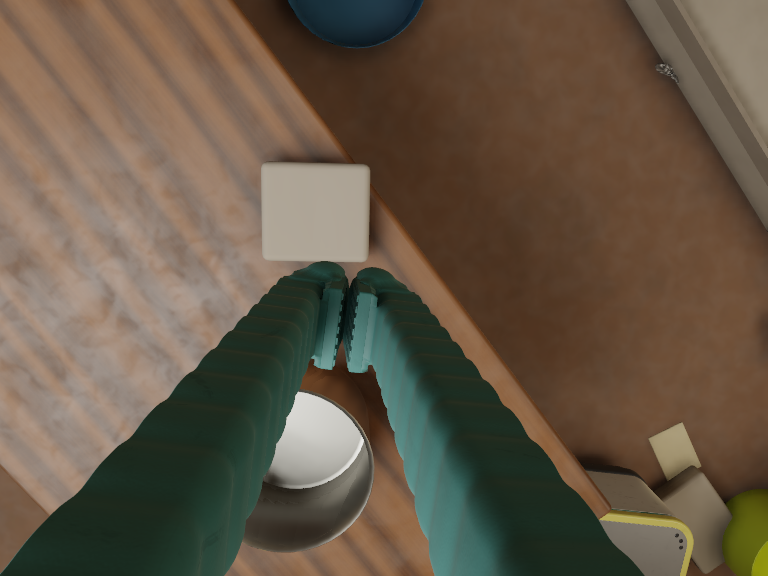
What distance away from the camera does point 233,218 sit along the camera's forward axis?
27.69 inches

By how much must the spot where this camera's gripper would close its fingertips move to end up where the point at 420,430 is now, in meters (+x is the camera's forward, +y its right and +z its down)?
(-0.141, 0.029, 0.025)

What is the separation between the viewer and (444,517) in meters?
0.127

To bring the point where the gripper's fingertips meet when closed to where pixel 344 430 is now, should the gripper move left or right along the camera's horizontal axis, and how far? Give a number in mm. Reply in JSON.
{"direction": "left", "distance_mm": 30}

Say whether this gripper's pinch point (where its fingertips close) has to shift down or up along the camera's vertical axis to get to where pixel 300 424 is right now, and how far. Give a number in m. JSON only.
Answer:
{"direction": "down", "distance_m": 0.157}

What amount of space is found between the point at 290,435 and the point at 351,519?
0.150 meters

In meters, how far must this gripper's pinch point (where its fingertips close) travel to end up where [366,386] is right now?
0.460

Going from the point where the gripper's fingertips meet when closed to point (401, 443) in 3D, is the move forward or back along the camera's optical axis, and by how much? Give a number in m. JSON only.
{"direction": "back", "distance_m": 0.118}

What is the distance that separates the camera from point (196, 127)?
2.241 ft

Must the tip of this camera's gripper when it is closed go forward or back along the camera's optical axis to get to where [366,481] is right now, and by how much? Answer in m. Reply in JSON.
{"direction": "forward", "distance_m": 0.349}

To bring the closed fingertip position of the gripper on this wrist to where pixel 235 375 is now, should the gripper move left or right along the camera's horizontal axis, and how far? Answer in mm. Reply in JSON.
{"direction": "left", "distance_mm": 18}

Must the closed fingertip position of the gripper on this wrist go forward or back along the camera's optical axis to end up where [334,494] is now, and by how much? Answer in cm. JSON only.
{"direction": "forward", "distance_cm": 42.0}

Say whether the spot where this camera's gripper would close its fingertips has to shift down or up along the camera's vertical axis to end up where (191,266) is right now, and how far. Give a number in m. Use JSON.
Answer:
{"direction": "up", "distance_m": 0.038}

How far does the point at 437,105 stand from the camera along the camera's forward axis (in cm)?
127.4

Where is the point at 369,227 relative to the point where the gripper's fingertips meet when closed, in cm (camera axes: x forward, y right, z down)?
(41.1, 0.2, -8.5)

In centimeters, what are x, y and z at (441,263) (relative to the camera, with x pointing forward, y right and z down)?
(133.5, 12.8, -5.4)

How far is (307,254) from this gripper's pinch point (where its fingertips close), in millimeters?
378

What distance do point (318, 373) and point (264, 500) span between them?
178 mm

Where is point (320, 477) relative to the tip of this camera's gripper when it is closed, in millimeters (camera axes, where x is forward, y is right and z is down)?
(460, -61, 227)

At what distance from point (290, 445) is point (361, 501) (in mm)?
149
